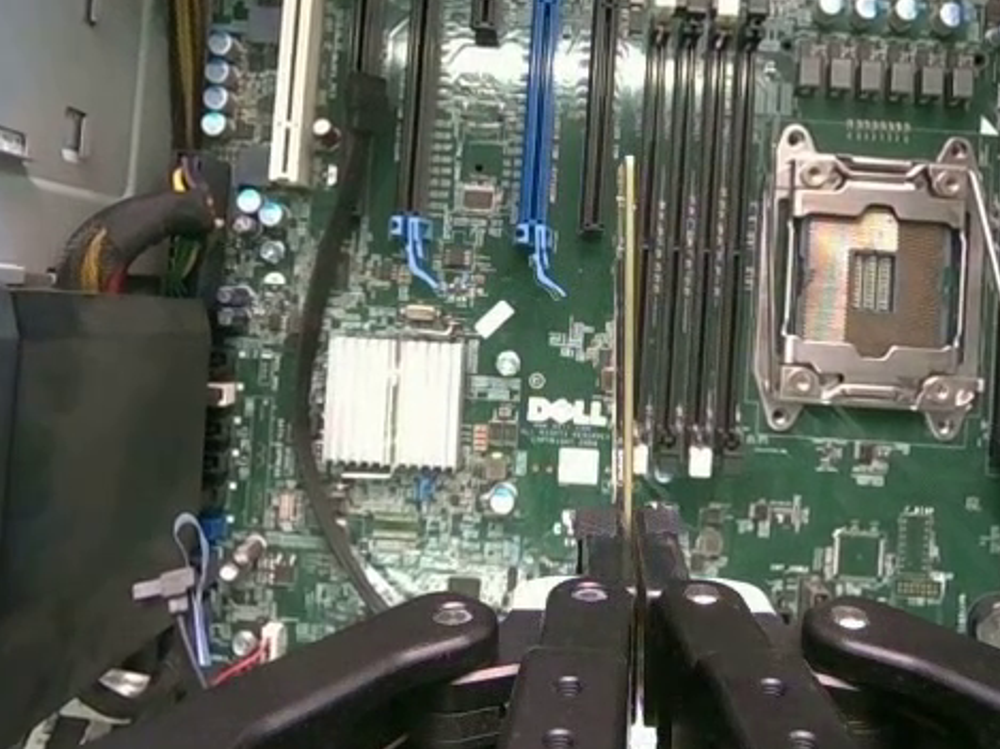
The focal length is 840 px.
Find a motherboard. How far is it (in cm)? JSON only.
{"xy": [519, 397], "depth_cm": 28.4}
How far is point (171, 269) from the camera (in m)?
0.256
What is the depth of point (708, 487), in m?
0.284
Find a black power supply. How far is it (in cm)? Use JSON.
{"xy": [30, 481], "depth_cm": 17.6}
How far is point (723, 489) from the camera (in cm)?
28.4
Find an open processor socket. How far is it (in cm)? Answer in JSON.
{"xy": [873, 267], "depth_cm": 28.3}
